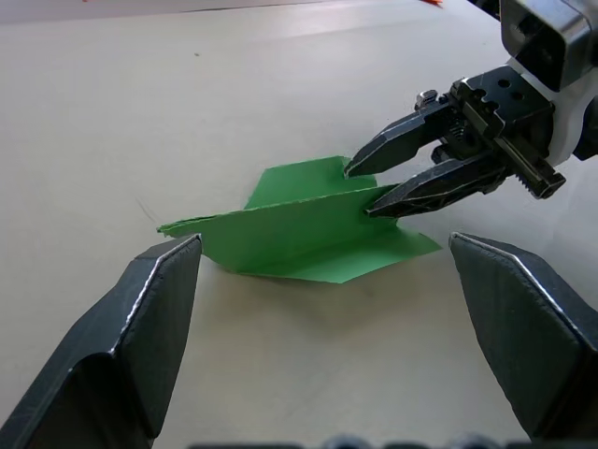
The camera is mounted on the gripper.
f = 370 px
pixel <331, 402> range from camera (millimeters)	156
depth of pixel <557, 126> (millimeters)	192
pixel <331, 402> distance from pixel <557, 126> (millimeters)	180
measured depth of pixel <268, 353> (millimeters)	161
